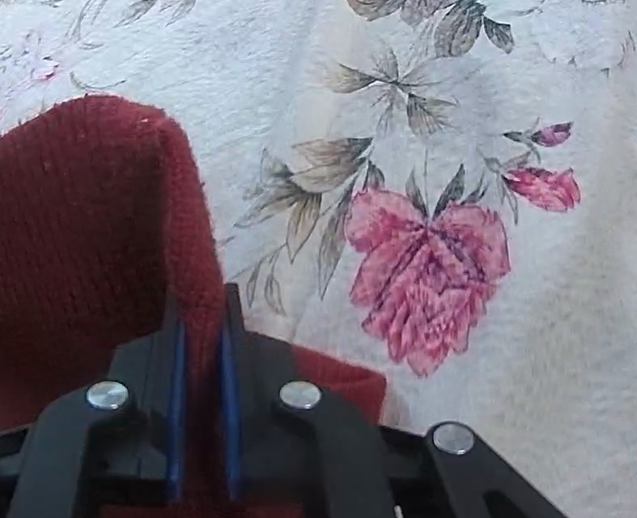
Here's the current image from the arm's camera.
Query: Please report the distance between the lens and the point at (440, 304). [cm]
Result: It's about 22.0 centimetres away.
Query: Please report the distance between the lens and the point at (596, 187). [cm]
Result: It's about 20.7 centimetres away.
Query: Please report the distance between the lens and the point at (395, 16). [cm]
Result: It's about 27.7 centimetres away.
